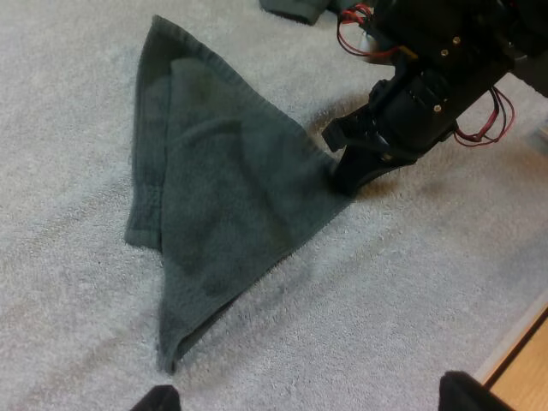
Going straight from the towel at pixel column 214, row 197 to point column 114, row 105 covers 14.3cm.
The camera depth at point column 510, row 189 is 53.4cm.
The Euclidean distance from point column 103, row 194 to point column 10, row 313 measures 12.1cm.
